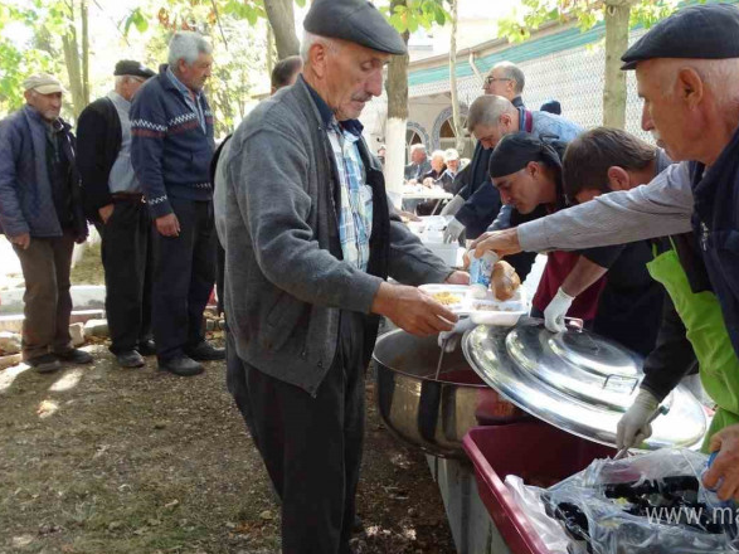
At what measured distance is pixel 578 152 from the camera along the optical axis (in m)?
2.71

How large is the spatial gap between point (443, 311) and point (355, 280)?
28cm

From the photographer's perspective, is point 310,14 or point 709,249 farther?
point 310,14

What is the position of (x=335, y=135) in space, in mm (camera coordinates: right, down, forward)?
(-110, -468, 2361)

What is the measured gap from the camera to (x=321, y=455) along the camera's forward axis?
2.31 m

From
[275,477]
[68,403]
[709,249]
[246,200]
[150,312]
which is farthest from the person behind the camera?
[150,312]

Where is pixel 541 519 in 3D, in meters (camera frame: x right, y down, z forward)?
(0.41, 0.57, 1.65)

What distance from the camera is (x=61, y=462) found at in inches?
162

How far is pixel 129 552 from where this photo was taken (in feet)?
10.6

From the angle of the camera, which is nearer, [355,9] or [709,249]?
[709,249]

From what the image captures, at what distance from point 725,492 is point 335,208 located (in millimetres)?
1405

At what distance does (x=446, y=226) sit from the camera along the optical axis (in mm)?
5628

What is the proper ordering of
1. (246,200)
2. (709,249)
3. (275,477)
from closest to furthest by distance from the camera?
(709,249)
(246,200)
(275,477)

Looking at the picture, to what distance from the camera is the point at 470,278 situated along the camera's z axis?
10.1ft

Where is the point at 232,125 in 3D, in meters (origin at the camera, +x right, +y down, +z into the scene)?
(-4.53, -5.05, 24.05)

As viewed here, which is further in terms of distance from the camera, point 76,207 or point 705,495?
point 76,207

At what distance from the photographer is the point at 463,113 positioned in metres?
16.4

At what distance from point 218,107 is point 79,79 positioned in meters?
11.4

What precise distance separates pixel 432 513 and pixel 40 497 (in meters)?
1.98

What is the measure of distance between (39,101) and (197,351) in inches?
85.5

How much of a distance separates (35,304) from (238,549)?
3.01m

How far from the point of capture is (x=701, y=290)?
179cm

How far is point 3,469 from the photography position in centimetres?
406
